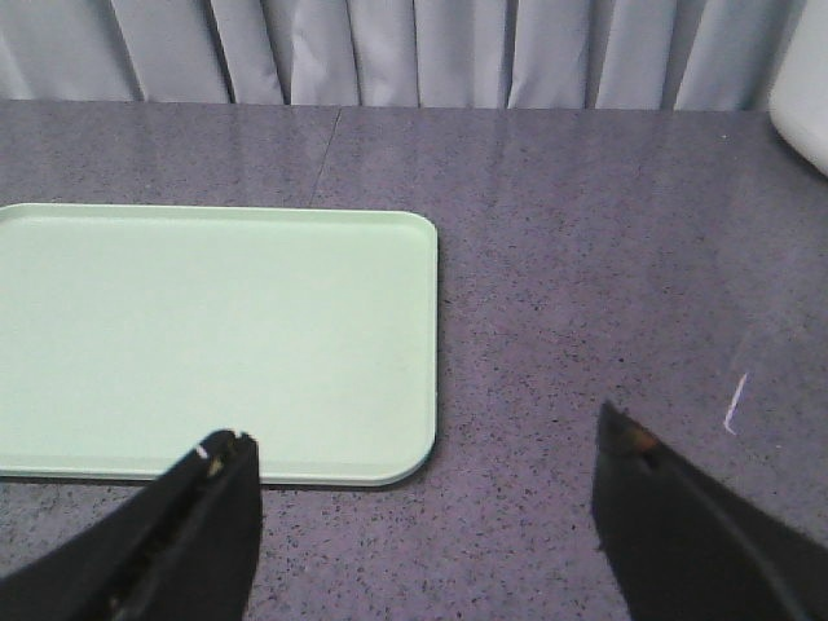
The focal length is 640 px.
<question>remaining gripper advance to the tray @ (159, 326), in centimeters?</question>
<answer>Roughly 29.7 cm ahead of the tips.</answer>
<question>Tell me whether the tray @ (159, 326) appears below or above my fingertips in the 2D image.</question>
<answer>In the 2D image, the tray @ (159, 326) is above the fingertips.</answer>
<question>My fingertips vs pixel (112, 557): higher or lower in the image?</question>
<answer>The fingertips are higher in the image.</answer>
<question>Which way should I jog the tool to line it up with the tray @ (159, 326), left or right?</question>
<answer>Left for the tray @ (159, 326).</answer>
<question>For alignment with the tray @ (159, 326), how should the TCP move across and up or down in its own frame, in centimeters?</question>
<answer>Go 17.3 cm to the left and 10.0 cm down.</answer>
